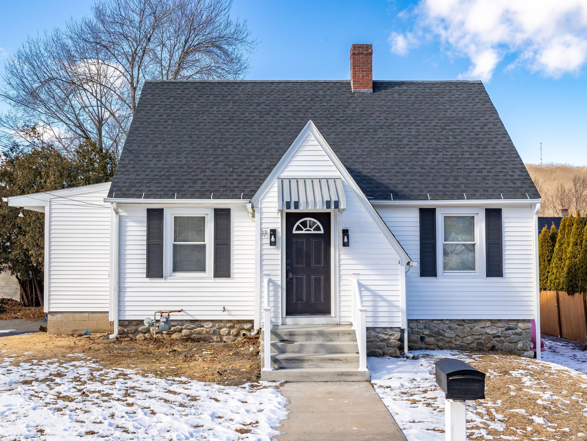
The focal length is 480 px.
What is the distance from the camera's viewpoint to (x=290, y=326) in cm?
919

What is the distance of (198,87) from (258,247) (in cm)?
580

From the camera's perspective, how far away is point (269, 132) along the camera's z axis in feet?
38.4

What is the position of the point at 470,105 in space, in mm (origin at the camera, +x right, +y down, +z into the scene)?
(4564, -2976, 12467)

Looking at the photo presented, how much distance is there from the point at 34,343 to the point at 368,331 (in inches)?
279

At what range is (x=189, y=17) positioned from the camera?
2298 centimetres

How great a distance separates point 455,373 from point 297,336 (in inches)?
203

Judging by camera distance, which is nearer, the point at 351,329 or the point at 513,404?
the point at 513,404

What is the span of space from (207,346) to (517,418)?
19.8 feet

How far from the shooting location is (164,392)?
675 cm

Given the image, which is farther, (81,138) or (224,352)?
(81,138)

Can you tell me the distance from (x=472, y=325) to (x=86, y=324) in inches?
347

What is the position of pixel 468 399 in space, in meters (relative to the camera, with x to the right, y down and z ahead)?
(1.39, 1.42, 3.83)

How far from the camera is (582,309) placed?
14.2 metres

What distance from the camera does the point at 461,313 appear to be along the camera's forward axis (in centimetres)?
1034

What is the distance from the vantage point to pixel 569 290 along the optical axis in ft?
48.9

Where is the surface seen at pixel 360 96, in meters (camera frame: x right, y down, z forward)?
(1.76, -3.28, 12.75)

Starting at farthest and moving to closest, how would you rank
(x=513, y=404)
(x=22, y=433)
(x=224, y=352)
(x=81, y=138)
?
(x=81, y=138)
(x=224, y=352)
(x=513, y=404)
(x=22, y=433)

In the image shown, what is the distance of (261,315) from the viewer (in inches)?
375

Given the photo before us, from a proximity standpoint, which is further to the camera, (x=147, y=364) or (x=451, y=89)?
(x=451, y=89)

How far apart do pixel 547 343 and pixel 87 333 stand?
1263cm

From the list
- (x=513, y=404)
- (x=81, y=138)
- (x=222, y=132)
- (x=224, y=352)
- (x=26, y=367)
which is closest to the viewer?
(x=513, y=404)

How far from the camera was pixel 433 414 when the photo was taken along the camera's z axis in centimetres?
602
